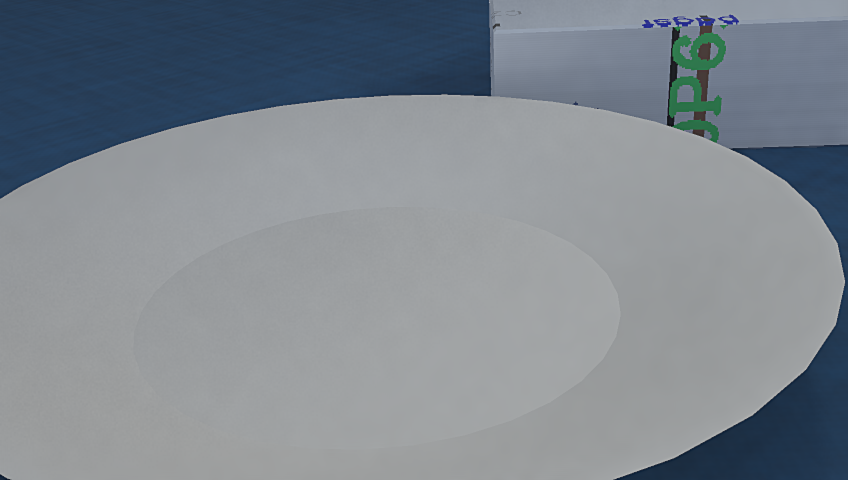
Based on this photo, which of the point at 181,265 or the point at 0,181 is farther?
the point at 0,181

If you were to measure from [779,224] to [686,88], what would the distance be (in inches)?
3.36

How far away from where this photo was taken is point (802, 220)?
179 millimetres

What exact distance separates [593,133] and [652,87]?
0.04 metres

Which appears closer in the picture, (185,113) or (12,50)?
(185,113)

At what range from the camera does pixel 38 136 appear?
30.5 centimetres

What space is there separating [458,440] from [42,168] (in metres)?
0.18

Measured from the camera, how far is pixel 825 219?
22.4cm

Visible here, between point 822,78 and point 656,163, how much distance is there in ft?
0.23

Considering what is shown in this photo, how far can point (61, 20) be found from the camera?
45.3cm

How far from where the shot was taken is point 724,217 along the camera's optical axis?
0.19 m

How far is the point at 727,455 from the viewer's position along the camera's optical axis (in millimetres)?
151

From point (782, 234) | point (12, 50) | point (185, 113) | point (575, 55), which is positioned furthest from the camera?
point (12, 50)

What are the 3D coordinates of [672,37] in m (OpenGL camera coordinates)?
(0.063, 0.051, -0.253)

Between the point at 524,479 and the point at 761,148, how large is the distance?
0.569 feet

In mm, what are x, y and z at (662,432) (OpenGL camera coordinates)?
(30, -24, -126)

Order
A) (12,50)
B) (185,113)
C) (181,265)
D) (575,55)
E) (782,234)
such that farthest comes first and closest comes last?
1. (12,50)
2. (185,113)
3. (575,55)
4. (181,265)
5. (782,234)

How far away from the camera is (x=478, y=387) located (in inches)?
6.44

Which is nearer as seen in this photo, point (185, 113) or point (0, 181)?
point (0, 181)

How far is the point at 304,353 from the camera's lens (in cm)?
17.6

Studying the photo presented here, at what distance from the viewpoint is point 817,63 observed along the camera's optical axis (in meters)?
0.25

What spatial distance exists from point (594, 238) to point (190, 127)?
0.333 feet

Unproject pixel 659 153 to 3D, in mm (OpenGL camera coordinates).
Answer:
(52, 19, -219)
